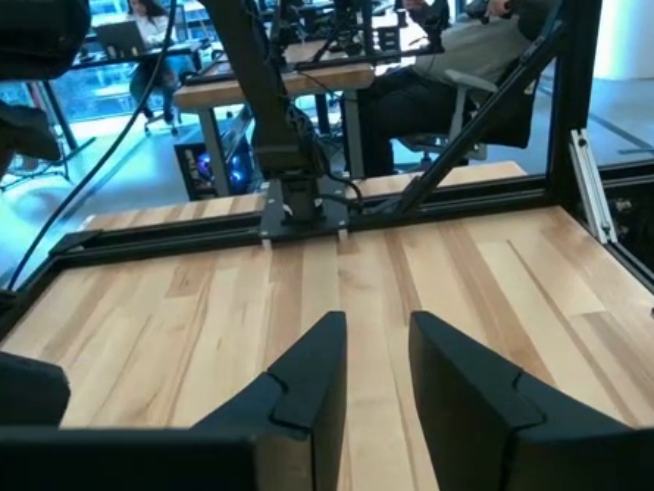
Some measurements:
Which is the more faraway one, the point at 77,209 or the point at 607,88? The point at 607,88.
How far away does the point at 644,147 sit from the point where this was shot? 272.6 cm.
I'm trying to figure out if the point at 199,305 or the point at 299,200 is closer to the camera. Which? The point at 199,305.
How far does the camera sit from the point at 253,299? 56.7 cm.
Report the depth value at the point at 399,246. 62.7 cm.
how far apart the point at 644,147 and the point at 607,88 137.7 cm.
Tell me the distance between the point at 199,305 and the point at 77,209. 299.2 cm.
